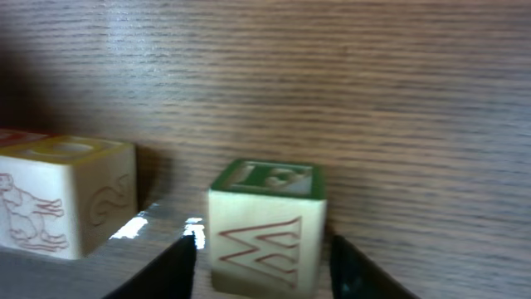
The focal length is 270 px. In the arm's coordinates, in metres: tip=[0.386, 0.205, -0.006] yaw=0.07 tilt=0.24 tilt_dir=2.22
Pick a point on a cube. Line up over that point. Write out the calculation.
Cube: at (266, 193)
Spot straight below the gripper: (262, 247)
Error right in the picture ~ 0.005 m
Error up in the picture ~ 0.030 m
Picture right, in the arm's axes = (cos(yaw), sin(yaw)) = (cos(0.07), sin(0.07)) = (0.998, 0.070)
Picture up, in the arm's axes = (-sin(yaw), cos(yaw)) = (-0.070, 0.998)
Move = error right * picture right + error up * picture up = 0.005 * (0.998, 0.070) + 0.030 * (-0.070, 0.998) = (0.003, 0.030) m
Target = tip + move = (0.386, 0.205) + (0.003, 0.030) = (0.389, 0.235) m
Distance to move = sqrt(0.003**2 + 0.030**2) = 0.030 m
Lined up already (within 0.02 m)? 0.030 >= 0.02, so no
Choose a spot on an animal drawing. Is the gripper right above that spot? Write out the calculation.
Animal drawing: at (31, 210)
Spot straight below the gripper: (262, 247)
Error right in the picture ~ -0.064 m
Error up in the picture ~ 0.021 m
Picture right, in the arm's axes = (cos(yaw), sin(yaw)) = (cos(0.07), sin(0.07)) = (0.998, 0.070)
Picture up, in the arm's axes = (-sin(yaw), cos(yaw)) = (-0.070, 0.998)
Move = error right * picture right + error up * picture up = -0.064 * (0.998, 0.070) + 0.021 * (-0.070, 0.998) = (-0.065, 0.016) m
Target = tip + move = (0.386, 0.205) + (-0.065, 0.016) = (0.321, 0.221) m
Distance to move = sqrt((-0.065)**2 + 0.016**2) = 0.067 m
Lined up (within 0.02 m)? 0.067 >= 0.02, so no
